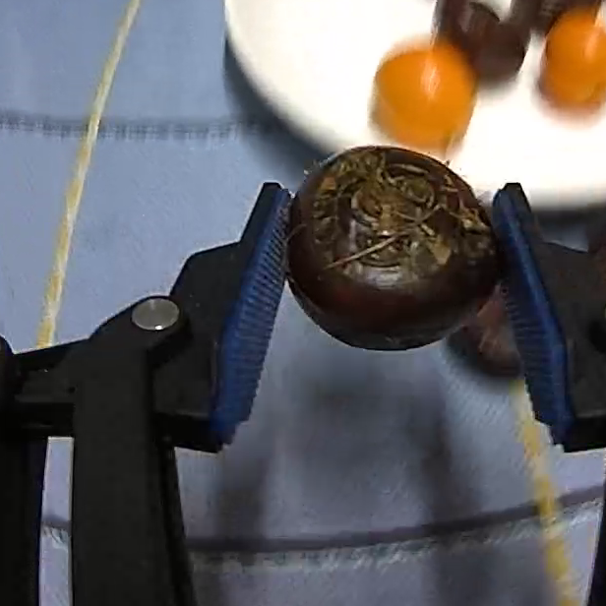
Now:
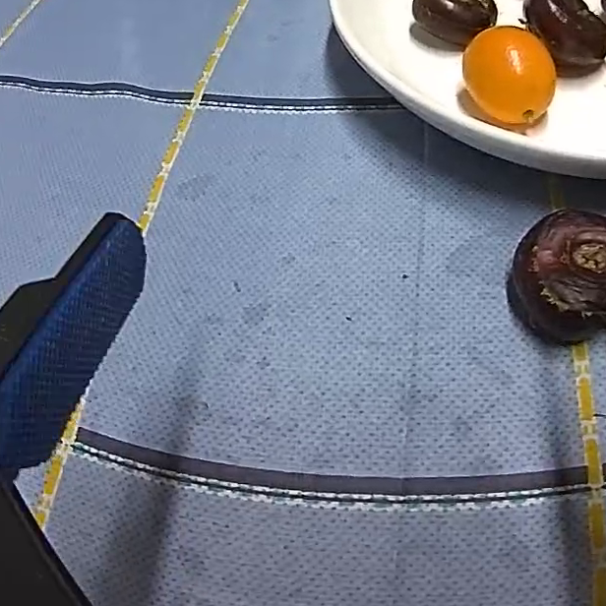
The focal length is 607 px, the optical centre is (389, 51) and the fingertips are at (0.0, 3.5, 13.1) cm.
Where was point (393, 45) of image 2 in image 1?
[294, 58]
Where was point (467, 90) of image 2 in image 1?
[382, 110]
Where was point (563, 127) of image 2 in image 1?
[479, 147]
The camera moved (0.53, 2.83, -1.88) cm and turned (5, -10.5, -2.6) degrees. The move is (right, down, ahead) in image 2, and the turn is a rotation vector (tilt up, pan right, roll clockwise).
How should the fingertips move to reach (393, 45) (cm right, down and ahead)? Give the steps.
In image 1: (294, 58)
Lens distortion: small
Without the rotation = (294, 58) rotated by (-5, 10.5, 2.6) degrees = (404, 109)
Parallax in y = 109 - 45 = 64 px
Pixels from centre = 109 - 51 = 58 px
Depth = (focal length * move down - pixels from centre * move ahead) / parallax = (607 * 2.83 - 58 * (-1.88)) / 64 = (1717.81 - (-109.04)) / 64 = 1826.85 / 64 = 28.5 cm
Right of the camera = (x - centre x) * depth / focal length = (393 - 389) * 28.5 / 607 = 0.2 cm
Down from the camera = (y - centre y) * depth / focal length = (45 - 51) * 28.5 / 607 = -0.3 cm
Offset = (right, down, depth) - fingertips = (0.2, -0.3, 28.5) - (0.0, 3.5, 13.1) = (0.2, -3.8, 15.4) cm
Between the fingers? no
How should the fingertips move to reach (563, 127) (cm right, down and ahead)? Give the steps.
In image 1: (479, 147)
Lens distortion: small
Without the rotation = (479, 147) rotated by (-5, 10.5, 2.6) degrees = (594, 215)
Parallax in y = 215 - 127 = 88 px
Pixels from centre = 215 - 51 = 164 px
Depth = (focal length * move down - pixels from centre * move ahead) / parallax = (607 * 2.83 - 164 * (-1.88)) / 88 = (1717.81 - (-308.32)) / 88 = 2026.13 / 88 = 23.0 cm
Right of the camera ≈ 6.9 cm
Down from the camera ≈ 3.0 cm
Offset = (right, down, depth) - fingertips = (6.9, 3.0, 23.0) - (0.0, 3.5, 13.1) = (6.9, -0.5, 9.9) cm
Between the fingers? no
